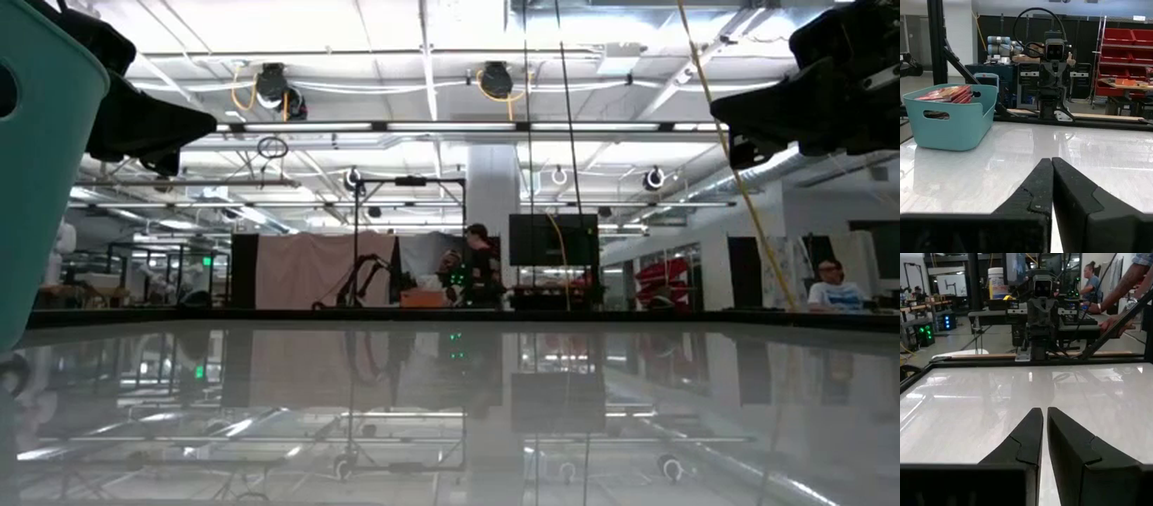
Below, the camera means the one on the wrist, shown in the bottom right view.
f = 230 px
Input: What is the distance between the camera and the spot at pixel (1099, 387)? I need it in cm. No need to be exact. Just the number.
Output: 57
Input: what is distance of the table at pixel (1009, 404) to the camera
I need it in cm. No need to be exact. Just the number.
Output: 50
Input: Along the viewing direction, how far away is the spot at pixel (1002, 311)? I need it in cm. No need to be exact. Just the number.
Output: 108
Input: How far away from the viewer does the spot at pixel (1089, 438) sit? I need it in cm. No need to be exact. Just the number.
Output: 7
